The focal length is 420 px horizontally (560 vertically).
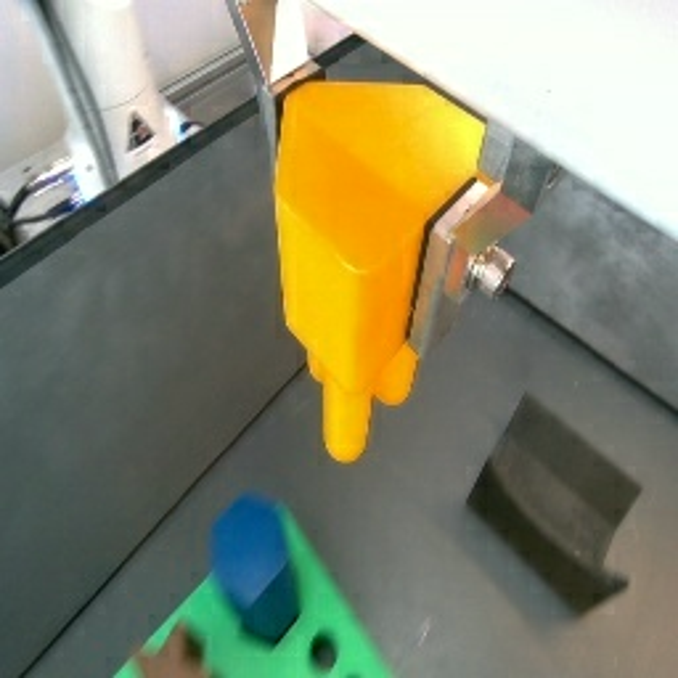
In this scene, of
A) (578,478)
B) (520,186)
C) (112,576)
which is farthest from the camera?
(578,478)

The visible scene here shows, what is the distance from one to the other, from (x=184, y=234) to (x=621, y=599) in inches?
19.19

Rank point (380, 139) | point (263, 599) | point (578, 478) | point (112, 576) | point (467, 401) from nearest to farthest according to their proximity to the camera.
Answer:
point (380, 139) < point (263, 599) < point (112, 576) < point (578, 478) < point (467, 401)

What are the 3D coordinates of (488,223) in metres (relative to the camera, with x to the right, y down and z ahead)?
(0.040, -0.022, 0.104)

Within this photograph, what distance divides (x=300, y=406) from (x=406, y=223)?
37.5 cm

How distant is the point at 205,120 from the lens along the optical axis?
833 mm

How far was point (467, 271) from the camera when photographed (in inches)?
4.44

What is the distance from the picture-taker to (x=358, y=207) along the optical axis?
11.2 centimetres

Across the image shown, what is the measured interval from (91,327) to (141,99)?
0.880ft

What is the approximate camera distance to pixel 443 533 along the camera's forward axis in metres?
0.404

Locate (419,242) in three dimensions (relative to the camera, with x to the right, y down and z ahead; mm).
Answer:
(24, -20, 112)

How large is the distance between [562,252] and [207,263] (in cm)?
42.4

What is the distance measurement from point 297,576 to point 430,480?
163mm

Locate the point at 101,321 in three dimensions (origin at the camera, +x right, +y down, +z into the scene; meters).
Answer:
(-0.208, -0.014, 0.375)

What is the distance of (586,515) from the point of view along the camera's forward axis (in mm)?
404

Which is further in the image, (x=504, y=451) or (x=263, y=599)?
(x=504, y=451)

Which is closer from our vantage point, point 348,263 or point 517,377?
point 348,263

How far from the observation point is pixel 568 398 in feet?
1.556

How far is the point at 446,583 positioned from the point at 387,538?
0.198 ft

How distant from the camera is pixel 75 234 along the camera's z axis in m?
0.368

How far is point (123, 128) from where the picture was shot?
0.510m

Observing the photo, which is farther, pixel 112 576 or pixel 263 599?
pixel 112 576

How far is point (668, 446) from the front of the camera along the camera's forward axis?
1.462 feet
